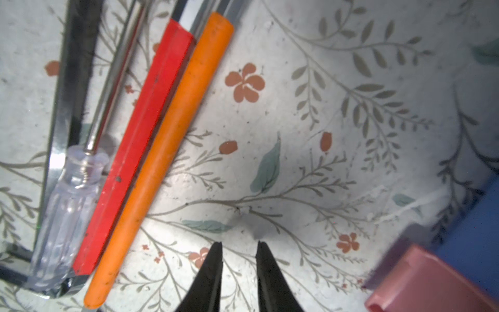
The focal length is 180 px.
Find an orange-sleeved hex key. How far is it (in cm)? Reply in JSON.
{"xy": [210, 49], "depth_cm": 6.8}
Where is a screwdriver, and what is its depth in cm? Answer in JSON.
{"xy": [73, 197], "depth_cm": 8.5}
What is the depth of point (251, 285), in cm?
11.2
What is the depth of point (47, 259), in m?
0.09
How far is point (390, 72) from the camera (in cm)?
8.0
